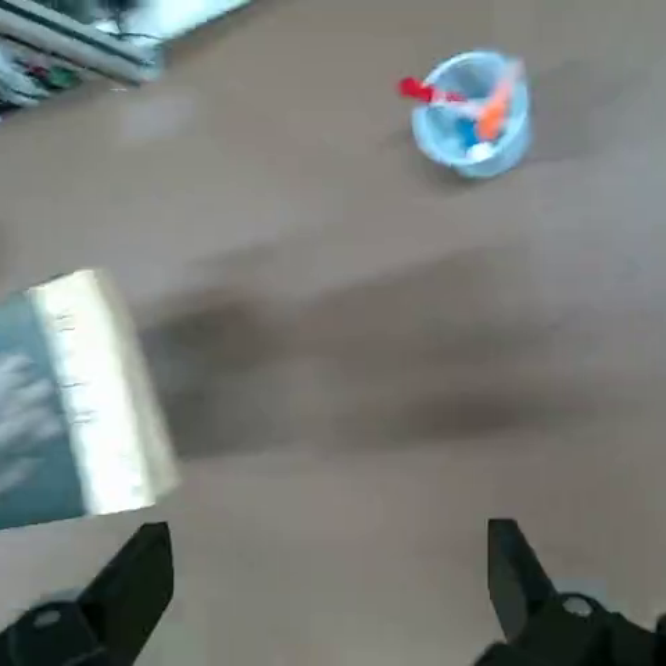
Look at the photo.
Relative to the TCP, is the book @ <43, 423> off to the right? Yes or no? no
How much more forward travel do the fingers need to be level with the book @ <43, 423>? Projected onto the approach axis, the distance from the fingertips to the book @ <43, 423> comes to 9.6 inches.
